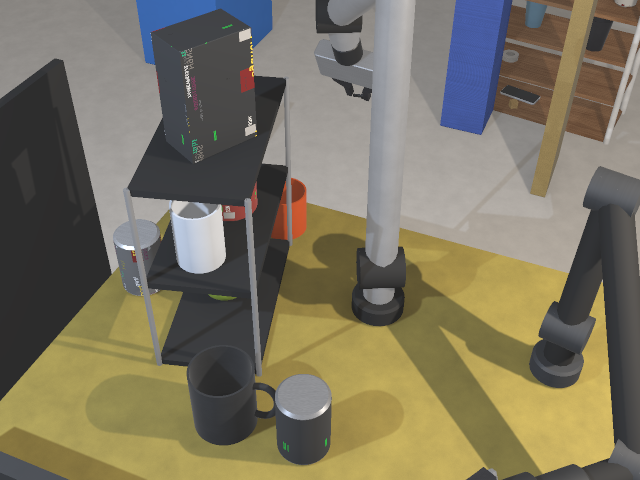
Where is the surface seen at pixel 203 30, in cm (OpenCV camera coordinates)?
(-14.1, -25.3, 97.6)

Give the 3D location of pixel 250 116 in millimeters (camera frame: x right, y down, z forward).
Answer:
(-92, -163, 1062)

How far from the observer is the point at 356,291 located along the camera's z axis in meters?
1.29

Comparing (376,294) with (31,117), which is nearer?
(376,294)

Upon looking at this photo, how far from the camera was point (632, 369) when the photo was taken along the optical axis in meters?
0.97

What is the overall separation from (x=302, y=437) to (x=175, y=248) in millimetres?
311

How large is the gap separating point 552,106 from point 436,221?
489 millimetres

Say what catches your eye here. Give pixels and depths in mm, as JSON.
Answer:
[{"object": "can", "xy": [303, 418], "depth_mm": 1021}, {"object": "mug", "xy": [198, 235], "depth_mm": 1076}]

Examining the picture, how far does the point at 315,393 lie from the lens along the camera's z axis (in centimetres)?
104.7

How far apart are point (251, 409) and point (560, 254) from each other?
1.56 m

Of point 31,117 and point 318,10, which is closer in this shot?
point 318,10

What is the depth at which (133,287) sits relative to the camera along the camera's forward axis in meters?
1.31

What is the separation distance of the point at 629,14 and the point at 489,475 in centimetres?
212.2

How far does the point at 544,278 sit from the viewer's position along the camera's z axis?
1368 millimetres

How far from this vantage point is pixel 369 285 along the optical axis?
123.2cm

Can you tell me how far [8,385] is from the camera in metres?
1.66

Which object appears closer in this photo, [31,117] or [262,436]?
[262,436]

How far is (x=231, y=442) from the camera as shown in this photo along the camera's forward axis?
1.11 m
